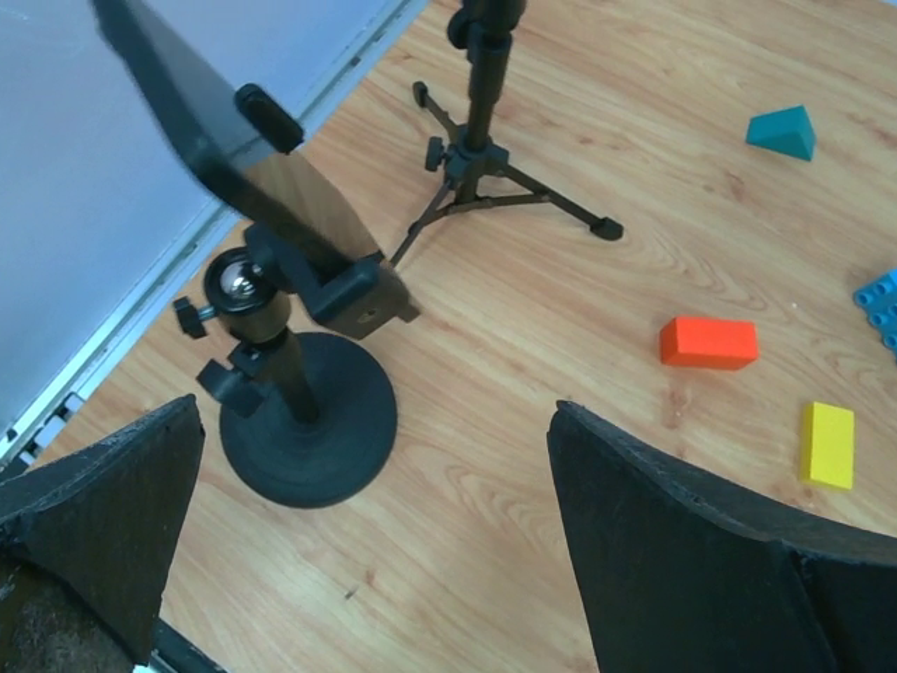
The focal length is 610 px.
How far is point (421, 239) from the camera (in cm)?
43.5
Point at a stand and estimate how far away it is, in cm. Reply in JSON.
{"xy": [478, 157], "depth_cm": 36.9}
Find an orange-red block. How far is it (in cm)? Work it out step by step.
Position in the image: (704, 342)
Endpoints: (707, 368), (711, 318)
Apparent size = √((711 - 707)² + (368 - 318)²) = 50 px
Actual size ≈ 3.2 cm
Distance from the camera = focal length · actual size / apparent size = 610 · 3.2 / 50 = 39.0 cm
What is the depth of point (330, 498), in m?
0.366
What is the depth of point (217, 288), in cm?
20.7
